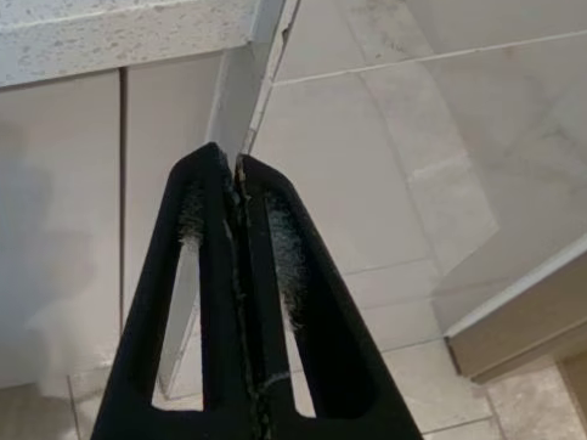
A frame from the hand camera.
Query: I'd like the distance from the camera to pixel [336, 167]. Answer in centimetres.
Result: It's about 50.4 centimetres away.
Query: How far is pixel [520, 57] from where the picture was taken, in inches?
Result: Around 17.2 inches.
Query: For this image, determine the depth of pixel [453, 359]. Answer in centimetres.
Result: Looks like 116.5 centimetres.
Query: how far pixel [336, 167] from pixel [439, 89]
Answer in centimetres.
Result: Around 8.8 centimetres, point to point.
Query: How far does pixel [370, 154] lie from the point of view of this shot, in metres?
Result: Roughly 0.499 metres.
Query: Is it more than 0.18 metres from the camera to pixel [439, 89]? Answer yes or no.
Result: Yes.
